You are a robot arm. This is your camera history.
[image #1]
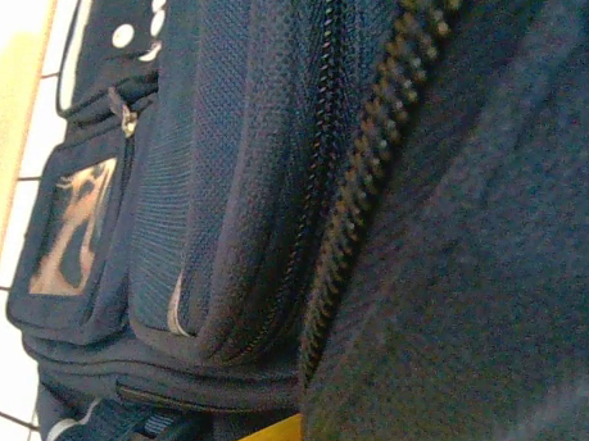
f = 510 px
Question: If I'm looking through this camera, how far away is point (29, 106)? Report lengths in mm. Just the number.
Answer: 505

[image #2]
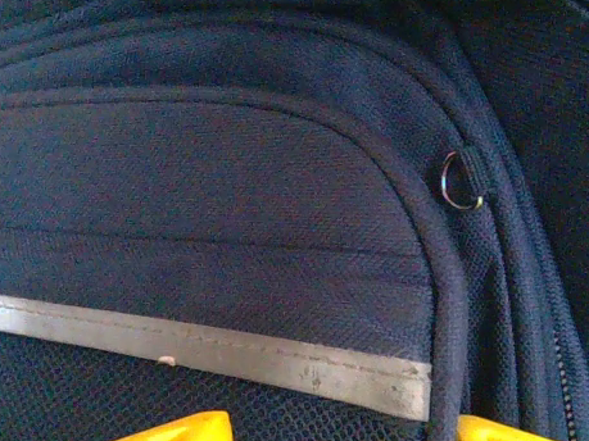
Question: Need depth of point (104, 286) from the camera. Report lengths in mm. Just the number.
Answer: 110

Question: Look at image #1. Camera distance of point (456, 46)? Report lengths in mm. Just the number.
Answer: 51

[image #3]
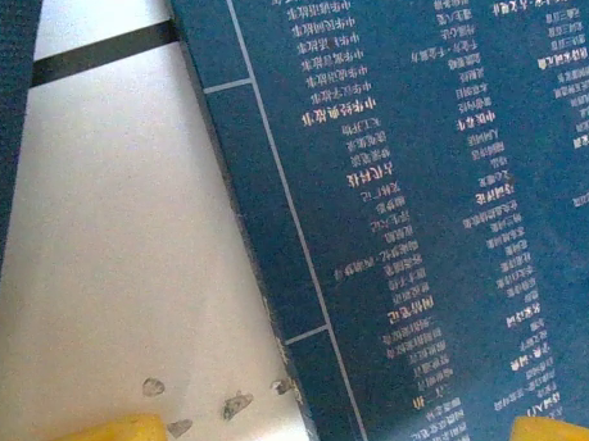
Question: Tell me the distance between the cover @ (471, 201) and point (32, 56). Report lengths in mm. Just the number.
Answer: 90

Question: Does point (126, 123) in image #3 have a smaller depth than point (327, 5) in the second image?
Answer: Yes.

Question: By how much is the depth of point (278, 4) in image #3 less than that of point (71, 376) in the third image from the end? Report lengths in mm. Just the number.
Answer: 141

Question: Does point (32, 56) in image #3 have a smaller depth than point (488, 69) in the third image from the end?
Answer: No.

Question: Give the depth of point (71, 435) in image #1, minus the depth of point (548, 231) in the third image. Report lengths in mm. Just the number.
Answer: 104

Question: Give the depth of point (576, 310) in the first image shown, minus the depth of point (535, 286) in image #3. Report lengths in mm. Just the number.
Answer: -70

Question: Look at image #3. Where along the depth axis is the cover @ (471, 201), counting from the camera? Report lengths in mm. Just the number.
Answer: 114

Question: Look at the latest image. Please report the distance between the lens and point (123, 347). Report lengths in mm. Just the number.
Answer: 94

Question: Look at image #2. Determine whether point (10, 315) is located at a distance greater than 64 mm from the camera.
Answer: Yes.

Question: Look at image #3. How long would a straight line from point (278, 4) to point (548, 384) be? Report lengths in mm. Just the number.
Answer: 108

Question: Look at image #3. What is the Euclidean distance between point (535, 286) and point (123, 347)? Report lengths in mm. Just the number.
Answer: 95

